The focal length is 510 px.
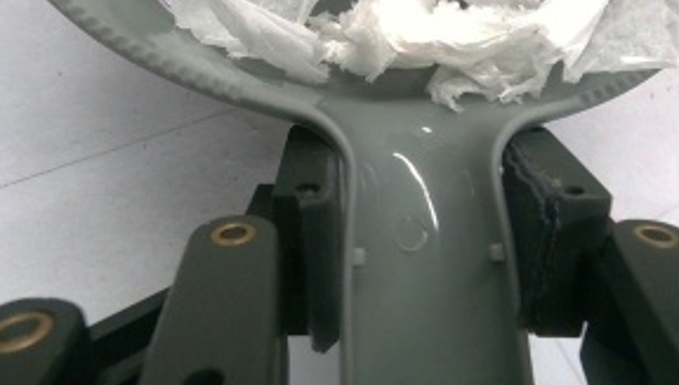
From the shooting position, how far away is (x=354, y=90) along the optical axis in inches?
4.17

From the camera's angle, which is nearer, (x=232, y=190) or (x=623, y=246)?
(x=623, y=246)

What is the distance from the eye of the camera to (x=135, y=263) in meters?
0.141

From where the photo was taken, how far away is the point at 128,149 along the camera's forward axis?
0.502ft

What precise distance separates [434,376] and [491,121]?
4.7cm

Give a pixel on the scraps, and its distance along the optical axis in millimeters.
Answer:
(437,5), 101 millimeters

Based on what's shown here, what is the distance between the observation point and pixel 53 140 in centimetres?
15.1

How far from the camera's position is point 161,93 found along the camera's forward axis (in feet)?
0.531

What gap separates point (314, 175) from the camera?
8.5 centimetres

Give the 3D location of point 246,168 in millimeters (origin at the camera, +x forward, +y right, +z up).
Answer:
(156, -27, 7)

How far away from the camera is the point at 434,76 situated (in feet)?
0.334

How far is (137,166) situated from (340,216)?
89mm

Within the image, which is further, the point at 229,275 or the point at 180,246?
the point at 180,246

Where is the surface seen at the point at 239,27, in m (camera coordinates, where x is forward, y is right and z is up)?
(0.103, -0.019, 0.032)

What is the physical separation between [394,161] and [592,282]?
39 mm

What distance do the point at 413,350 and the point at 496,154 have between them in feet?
0.120

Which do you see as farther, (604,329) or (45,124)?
(45,124)

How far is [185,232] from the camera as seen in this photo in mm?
146
